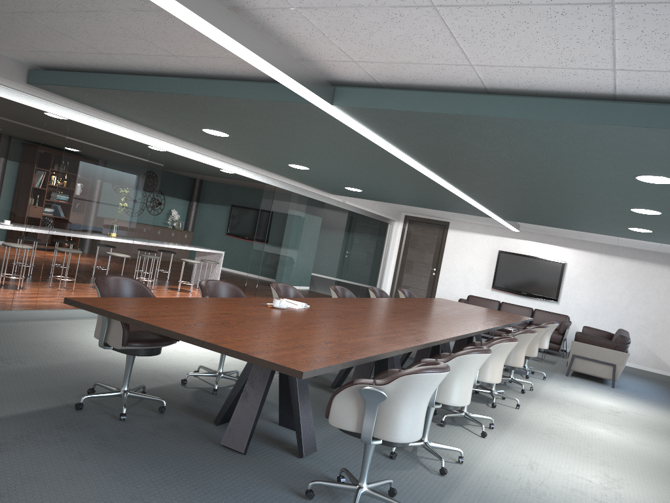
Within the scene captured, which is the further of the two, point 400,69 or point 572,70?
point 400,69

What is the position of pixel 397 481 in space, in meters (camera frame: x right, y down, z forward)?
(0.34, 1.26, 3.19)

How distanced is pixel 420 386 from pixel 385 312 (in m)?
2.53

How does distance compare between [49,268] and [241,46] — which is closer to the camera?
[241,46]

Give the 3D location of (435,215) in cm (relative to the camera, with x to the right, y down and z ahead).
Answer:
(208, -75, 1204)

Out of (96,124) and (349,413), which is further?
(96,124)

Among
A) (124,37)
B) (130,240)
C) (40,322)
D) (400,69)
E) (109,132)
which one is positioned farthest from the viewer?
(130,240)

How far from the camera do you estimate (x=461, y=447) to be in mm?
4001

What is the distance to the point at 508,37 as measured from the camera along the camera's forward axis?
2408 mm

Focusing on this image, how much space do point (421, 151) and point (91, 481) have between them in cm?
312

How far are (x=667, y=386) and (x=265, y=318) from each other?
814cm

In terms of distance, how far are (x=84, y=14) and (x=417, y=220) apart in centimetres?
1022

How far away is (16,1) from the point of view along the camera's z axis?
126 inches

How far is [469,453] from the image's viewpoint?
12.8 ft

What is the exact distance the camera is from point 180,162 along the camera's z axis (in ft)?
30.4

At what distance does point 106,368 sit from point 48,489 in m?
1.95

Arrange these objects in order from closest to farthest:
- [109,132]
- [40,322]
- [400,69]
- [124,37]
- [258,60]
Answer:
[258,60] → [400,69] → [124,37] → [40,322] → [109,132]

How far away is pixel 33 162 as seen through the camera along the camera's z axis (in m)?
5.09

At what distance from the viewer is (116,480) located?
2.58 m

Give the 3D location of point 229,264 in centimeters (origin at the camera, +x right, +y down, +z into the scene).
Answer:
(-274, 33, 1503)

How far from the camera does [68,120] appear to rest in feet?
17.5

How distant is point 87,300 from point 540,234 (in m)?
10.3

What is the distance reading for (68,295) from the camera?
5.66 meters
